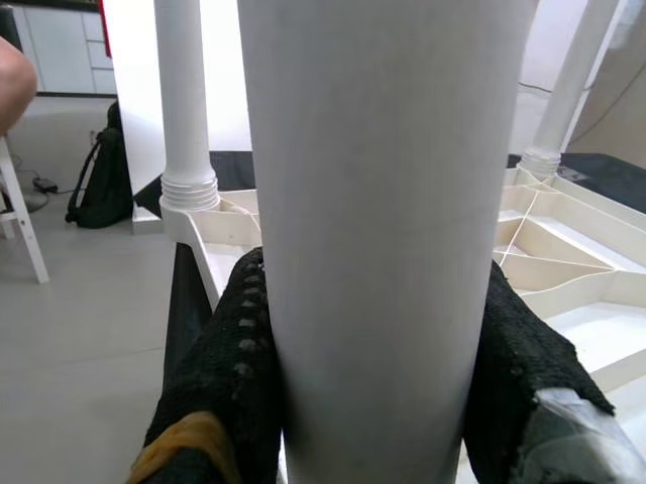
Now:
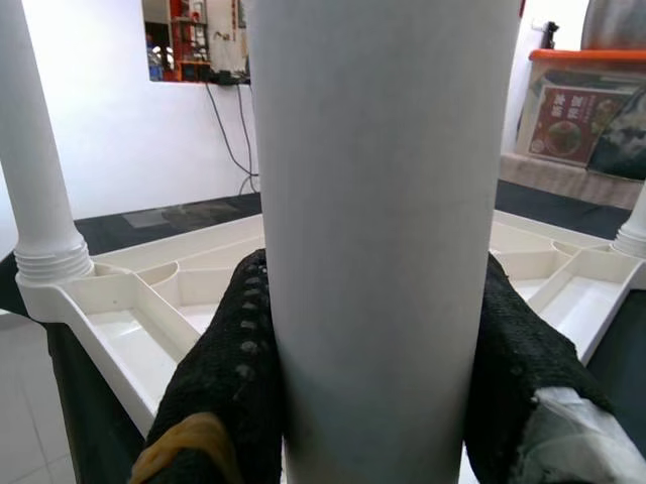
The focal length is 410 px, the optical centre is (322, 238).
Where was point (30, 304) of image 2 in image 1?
[166, 222]
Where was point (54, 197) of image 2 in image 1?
[196, 135]
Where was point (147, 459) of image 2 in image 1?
on the gripper
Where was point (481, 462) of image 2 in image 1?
on the gripper
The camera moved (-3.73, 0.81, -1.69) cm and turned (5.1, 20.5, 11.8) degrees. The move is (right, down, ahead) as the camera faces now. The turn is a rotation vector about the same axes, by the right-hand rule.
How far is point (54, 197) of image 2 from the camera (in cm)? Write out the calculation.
Match in image 1: (196, 135)
Lens distortion: small
With the camera's turn undone = (196, 135) rotated by (-5.1, -20.5, -11.8) degrees = (-8, 206)
Parallax in x = -8 − 54 = -62 px
Pixels from centre = -8 − 322 = -330 px
Depth = (focal length × move right − pixels from centre × move ahead) / parallax = (410 × (-3.73) − (-330) × (-1.69)) / (-62) = (-1529.3 − 557.7) / (-62) = -2087 / (-62) = 33.7 cm
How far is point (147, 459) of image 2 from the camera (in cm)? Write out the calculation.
Match in image 1: it moves with the camera, so can't triangulate
Depth by eye ≈ 5.4 cm
